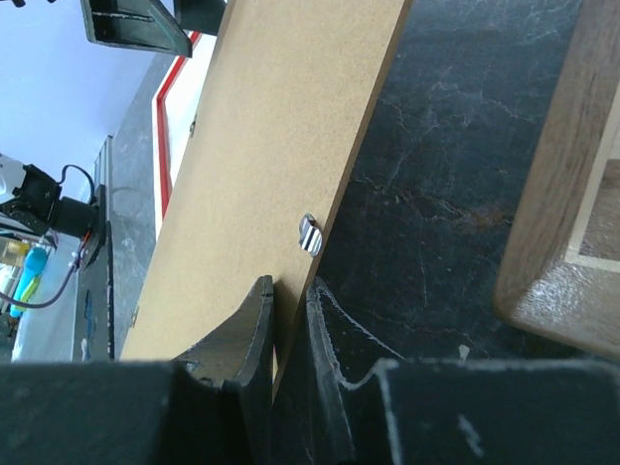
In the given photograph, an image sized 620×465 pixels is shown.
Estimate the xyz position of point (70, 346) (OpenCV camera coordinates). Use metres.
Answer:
(-0.357, 0.169, 0.621)

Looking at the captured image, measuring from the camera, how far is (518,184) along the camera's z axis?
177 millimetres

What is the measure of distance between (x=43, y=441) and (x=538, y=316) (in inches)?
5.30

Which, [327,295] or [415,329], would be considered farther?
[415,329]

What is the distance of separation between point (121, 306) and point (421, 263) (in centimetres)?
42.8

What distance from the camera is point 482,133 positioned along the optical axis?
198mm

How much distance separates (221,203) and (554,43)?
0.166 m

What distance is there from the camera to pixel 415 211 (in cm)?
21.3

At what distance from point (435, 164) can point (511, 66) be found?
5.4cm

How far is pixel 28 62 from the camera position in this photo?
0.826 m

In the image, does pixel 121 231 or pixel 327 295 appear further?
pixel 121 231

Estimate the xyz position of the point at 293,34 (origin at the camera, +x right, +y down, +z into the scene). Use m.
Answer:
(-0.007, -0.089, 0.192)

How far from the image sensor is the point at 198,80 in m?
0.546

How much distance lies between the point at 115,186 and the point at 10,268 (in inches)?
28.46

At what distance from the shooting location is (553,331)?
0.127 m

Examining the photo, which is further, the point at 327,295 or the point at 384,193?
the point at 384,193

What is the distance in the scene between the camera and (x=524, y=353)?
154 millimetres

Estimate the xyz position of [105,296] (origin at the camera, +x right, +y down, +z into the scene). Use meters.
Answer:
(-0.276, 0.087, 0.567)

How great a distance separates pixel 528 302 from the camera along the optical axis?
134 millimetres

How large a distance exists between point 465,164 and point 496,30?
7.0 cm

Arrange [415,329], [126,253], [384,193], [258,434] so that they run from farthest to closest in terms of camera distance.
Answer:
[126,253], [384,193], [415,329], [258,434]

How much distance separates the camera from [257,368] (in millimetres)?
78

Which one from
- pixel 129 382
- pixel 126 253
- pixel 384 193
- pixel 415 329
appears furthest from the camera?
pixel 126 253
